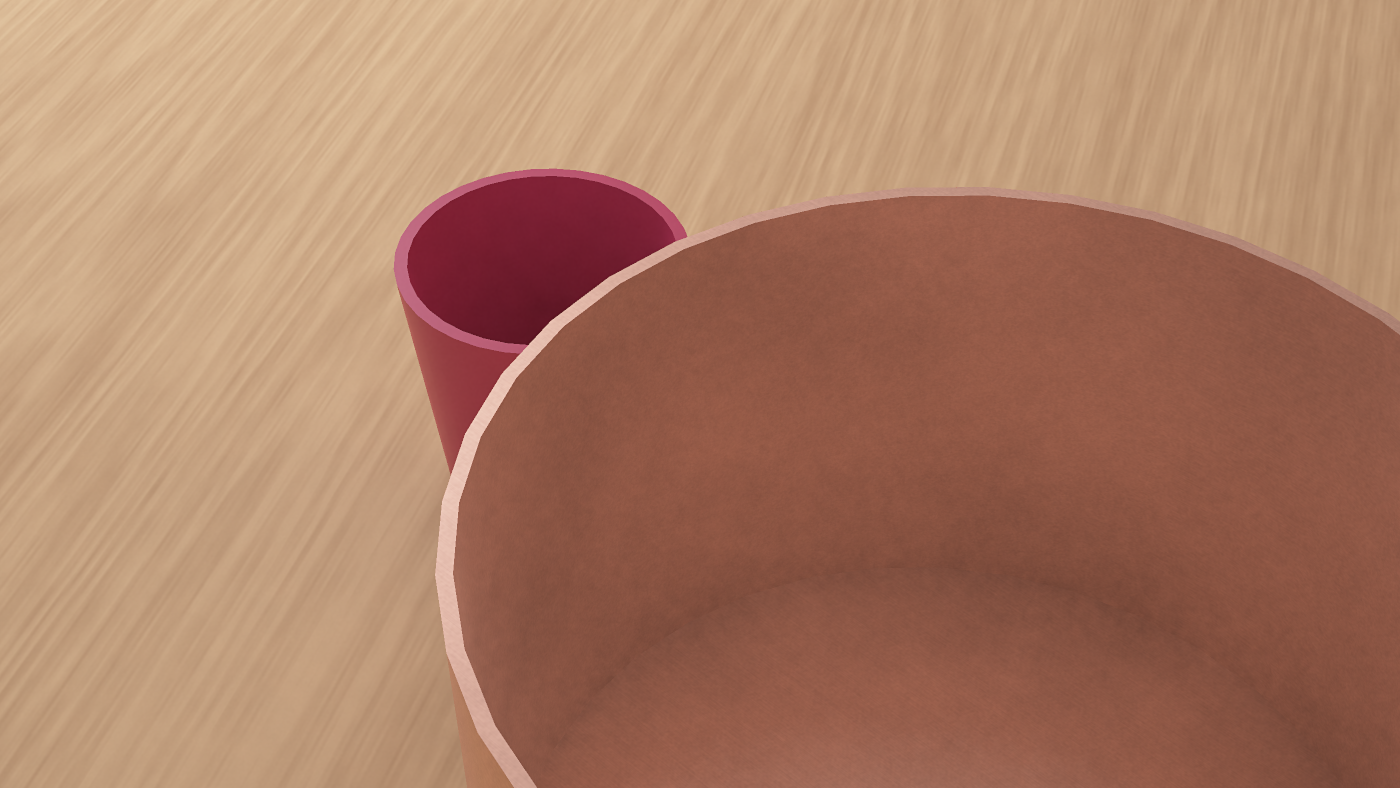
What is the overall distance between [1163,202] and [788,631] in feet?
0.70

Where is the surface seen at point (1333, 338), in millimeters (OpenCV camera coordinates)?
(127, -11, 403)

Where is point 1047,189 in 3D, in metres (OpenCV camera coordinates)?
(0.106, -0.063, 0.615)

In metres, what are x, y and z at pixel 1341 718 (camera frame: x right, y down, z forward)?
(0.141, 0.071, 0.441)

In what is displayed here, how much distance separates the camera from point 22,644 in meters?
0.48

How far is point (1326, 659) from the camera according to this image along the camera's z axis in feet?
1.45

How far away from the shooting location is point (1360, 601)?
16.71 inches

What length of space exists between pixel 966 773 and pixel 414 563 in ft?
0.48

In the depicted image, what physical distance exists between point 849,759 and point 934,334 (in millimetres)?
97

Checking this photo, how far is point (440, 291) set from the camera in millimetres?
478

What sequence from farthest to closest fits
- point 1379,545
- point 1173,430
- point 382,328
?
point 382,328 → point 1173,430 → point 1379,545

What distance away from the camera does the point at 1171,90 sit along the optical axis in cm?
65.6

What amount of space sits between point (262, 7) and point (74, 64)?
66 mm

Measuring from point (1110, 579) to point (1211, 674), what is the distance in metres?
0.03

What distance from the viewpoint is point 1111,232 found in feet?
1.38

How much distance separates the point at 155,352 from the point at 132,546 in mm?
74

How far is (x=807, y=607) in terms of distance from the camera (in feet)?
1.59

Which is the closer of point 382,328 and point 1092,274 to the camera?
point 1092,274

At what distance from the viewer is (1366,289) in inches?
22.89

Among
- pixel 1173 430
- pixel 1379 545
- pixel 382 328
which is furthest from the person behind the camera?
pixel 382 328

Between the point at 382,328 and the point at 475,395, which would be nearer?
the point at 475,395

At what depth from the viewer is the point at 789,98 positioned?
650mm
